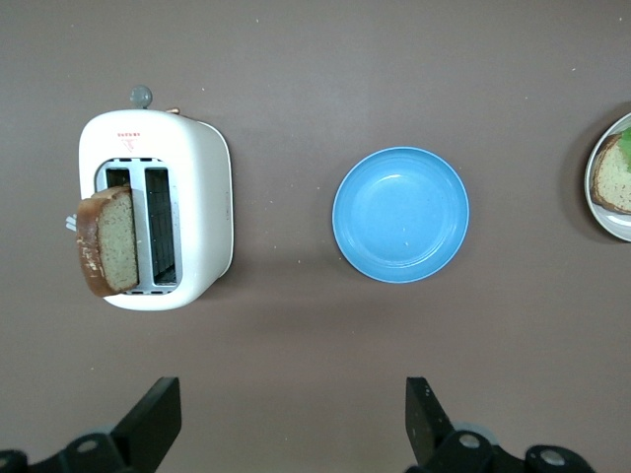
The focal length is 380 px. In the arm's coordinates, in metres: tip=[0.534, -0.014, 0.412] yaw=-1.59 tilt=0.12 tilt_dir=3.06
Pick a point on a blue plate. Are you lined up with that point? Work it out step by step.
Blue plate: at (401, 202)
Spot straight below the gripper: (314, 224)
Error right in the picture ≈ 0.129 m
Error up in the picture ≈ 0.030 m
Picture right, in the arm's axes = (cos(yaw), sin(yaw)) = (cos(-1.59), sin(-1.59)) = (-0.019, -1.000)
Picture up, in the arm's axes = (-sin(yaw), cos(yaw)) = (1.000, -0.019)
Move = error right × picture right + error up × picture up = 0.129 × (-0.019, -1.000) + 0.030 × (1.000, -0.019) = (0.028, -0.130) m
New position = tip + move = (0.534, -0.014) + (0.028, -0.130) = (0.562, -0.144) m
Length of the move = √(0.028² + (-0.130)²) = 0.133 m
Lined up (within 0.02 m)? 0.133 ≥ 0.02, so no
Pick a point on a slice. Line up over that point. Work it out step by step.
Slice: at (105, 236)
Spot straight below the gripper: (314, 224)
Error right in the picture ≈ -0.195 m
Error up in the picture ≈ 0.028 m (measured in the arm's xy plane; from this camera angle, the point appears below the landing spot)
Picture right, in the arm's axes = (cos(yaw), sin(yaw)) = (cos(-1.59), sin(-1.59)) = (-0.019, -1.000)
Picture up, in the arm's axes = (-sin(yaw), cos(yaw)) = (1.000, -0.019)
Move = error right × picture right + error up × picture up = -0.195 × (-0.019, -1.000) + 0.028 × (1.000, -0.019) = (0.032, 0.194) m
New position = tip + move = (0.534, -0.014) + (0.032, 0.194) = (0.566, 0.180) m
Length of the move = √(0.032² + 0.194²) = 0.197 m
Lined up before the move (within 0.02 m)? 0.197 ≥ 0.02, so no
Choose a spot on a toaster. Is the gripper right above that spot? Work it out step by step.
Toaster: at (170, 157)
Spot straight below the gripper: (314, 224)
Error right in the picture ≈ -0.147 m
Error up in the picture ≈ 0.101 m
Picture right, in the arm's axes = (cos(yaw), sin(yaw)) = (cos(-1.59), sin(-1.59)) = (-0.019, -1.000)
Picture up, in the arm's axes = (-sin(yaw), cos(yaw)) = (1.000, -0.019)
Move = error right × picture right + error up × picture up = -0.147 × (-0.019, -1.000) + 0.101 × (1.000, -0.019) = (0.104, 0.145) m
New position = tip + move = (0.534, -0.014) + (0.104, 0.145) = (0.638, 0.131) m
Length of the move = √(0.104² + 0.145²) = 0.178 m
Lined up (within 0.02 m)? 0.178 ≥ 0.02, so no
